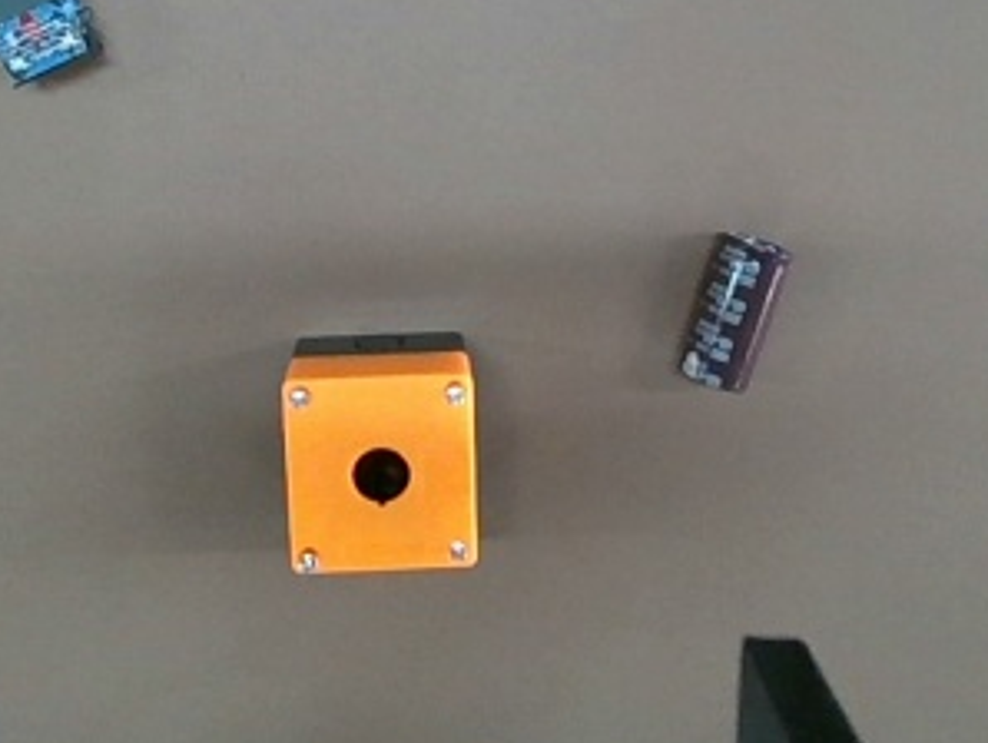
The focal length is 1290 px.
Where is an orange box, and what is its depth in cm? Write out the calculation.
Pixel: (379, 452)
Opposite edges: (287, 456), (476, 451)
Size in pixels = √((476 - 287)² + (456 - 451)²) = 189 px
Physical size ≈ 7.2 cm
Distance = focal length · physical size / size in pixels = 1290 · 7.2 / 189 = 49.1 cm
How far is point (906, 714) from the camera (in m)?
0.590
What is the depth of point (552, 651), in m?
0.575
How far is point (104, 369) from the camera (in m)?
0.543
